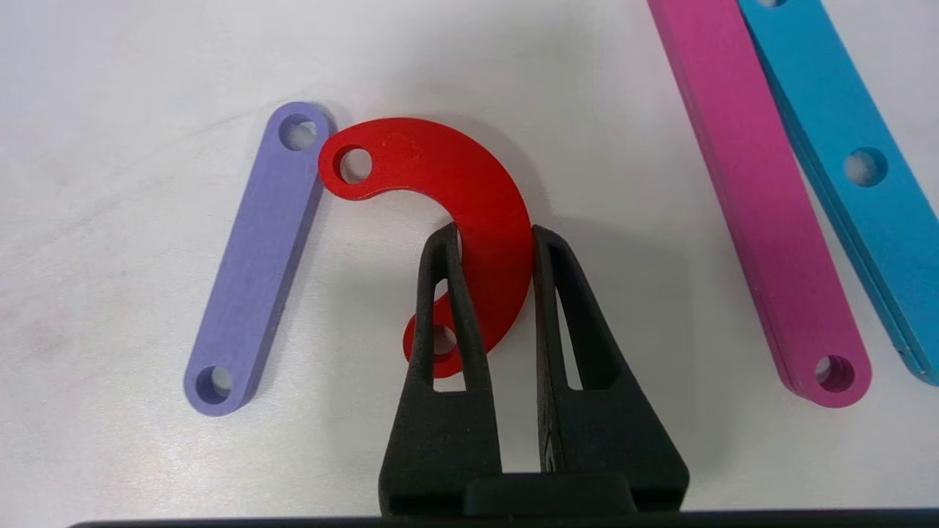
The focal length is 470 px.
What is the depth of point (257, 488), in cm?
13.1
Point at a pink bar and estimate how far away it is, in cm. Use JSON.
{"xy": [755, 197], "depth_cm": 11.9}
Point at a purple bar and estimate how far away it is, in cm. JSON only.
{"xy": [257, 256], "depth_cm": 12.7}
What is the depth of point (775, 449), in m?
0.12
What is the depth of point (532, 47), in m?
0.13
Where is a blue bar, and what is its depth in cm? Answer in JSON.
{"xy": [851, 168], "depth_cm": 12.0}
